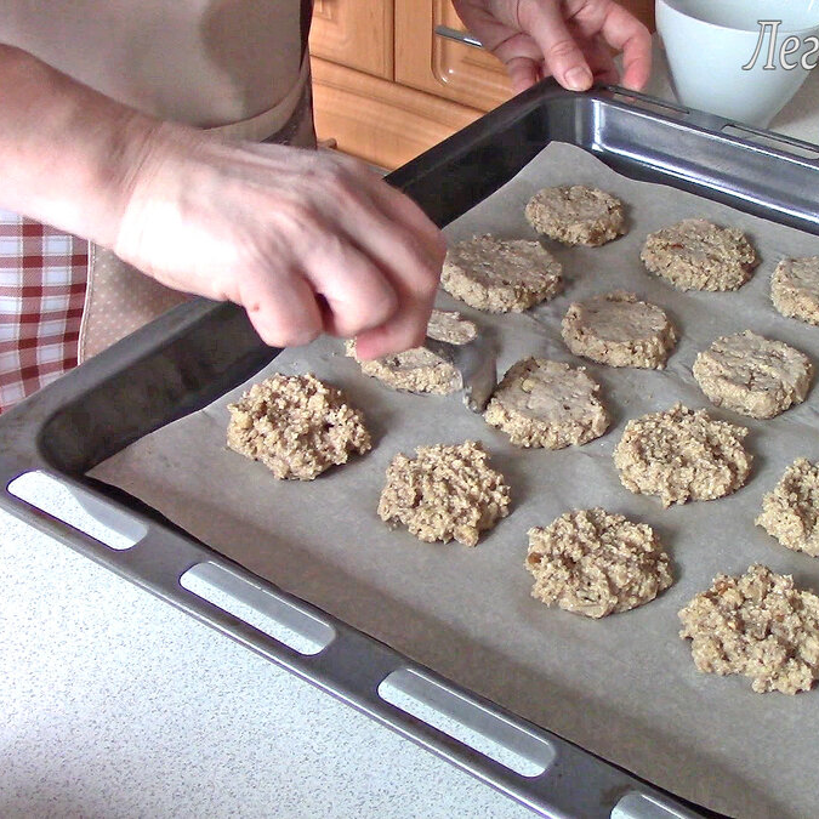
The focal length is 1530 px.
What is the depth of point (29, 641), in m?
0.539
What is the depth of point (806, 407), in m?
0.718
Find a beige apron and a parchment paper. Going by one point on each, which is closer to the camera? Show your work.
Beige apron: at (144, 294), depth ≈ 74.7 cm
Parchment paper: at (705, 538), depth ≈ 64.8 cm
Comparison: 64.8 < 74.7
Closer: parchment paper
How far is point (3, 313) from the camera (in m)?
0.730
